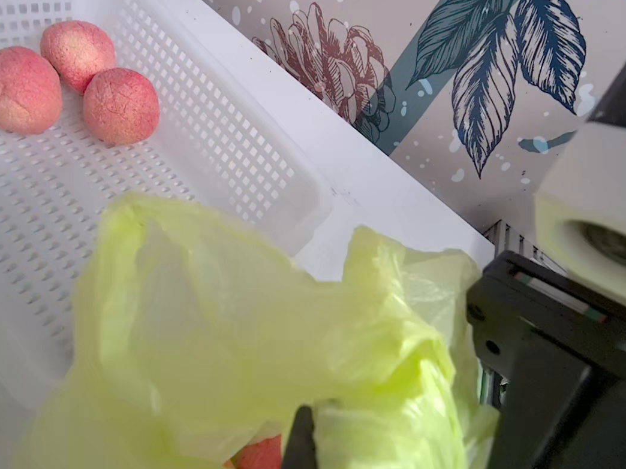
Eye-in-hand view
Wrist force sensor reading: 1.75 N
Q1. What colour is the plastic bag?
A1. The plastic bag is a translucent yellow-green.

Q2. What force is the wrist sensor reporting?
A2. The wrist sensor is reporting 1.75 N.

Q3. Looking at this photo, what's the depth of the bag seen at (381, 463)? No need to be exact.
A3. 3 inches

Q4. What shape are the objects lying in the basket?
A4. They are round, like balls.

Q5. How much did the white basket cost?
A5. I can't tell the basket's price from a photo.

